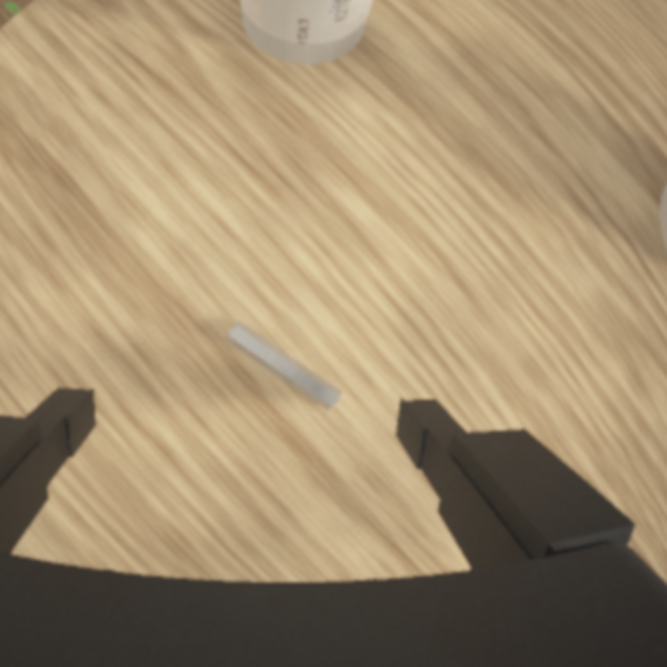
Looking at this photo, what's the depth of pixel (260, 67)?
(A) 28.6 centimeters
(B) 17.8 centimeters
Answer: (B) 17.8 centimeters
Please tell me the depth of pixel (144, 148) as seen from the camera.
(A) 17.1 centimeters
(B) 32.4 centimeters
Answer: (A) 17.1 centimeters
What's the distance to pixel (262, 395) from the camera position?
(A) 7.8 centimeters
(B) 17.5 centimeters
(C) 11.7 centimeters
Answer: (B) 17.5 centimeters
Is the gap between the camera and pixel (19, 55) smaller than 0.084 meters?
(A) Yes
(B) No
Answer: (B) No
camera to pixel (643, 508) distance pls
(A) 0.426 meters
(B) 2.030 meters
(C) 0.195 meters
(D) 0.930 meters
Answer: (C) 0.195 meters
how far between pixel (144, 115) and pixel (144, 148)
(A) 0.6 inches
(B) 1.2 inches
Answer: (A) 0.6 inches
